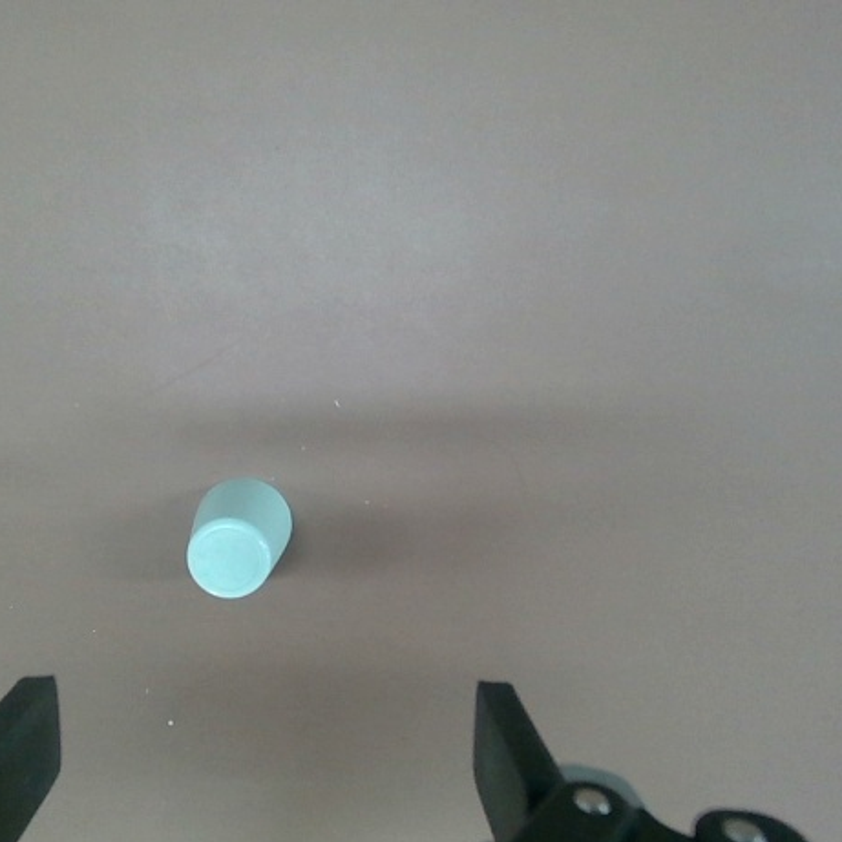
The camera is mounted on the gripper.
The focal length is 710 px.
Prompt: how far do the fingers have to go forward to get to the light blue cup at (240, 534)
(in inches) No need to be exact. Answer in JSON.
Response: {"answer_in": 12}

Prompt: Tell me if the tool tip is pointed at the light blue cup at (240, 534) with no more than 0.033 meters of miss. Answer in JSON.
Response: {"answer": false}

